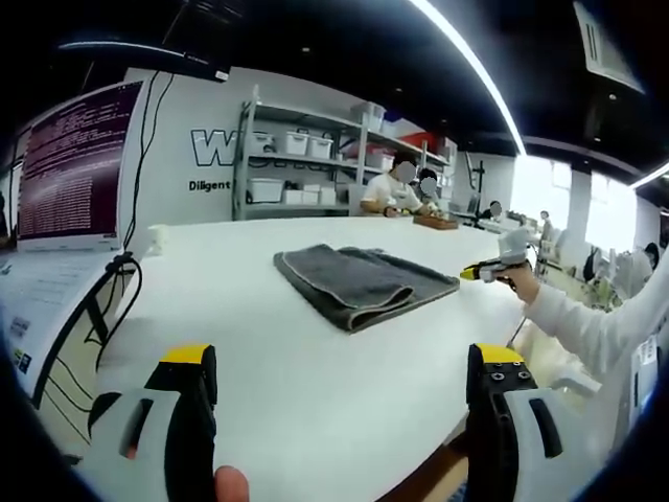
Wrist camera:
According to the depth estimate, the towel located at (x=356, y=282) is 16.6 in from the camera.
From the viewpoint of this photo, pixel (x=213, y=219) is 95.8 in away.
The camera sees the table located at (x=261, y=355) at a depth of 9.8 in.
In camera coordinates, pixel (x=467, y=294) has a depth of 18.6 in.
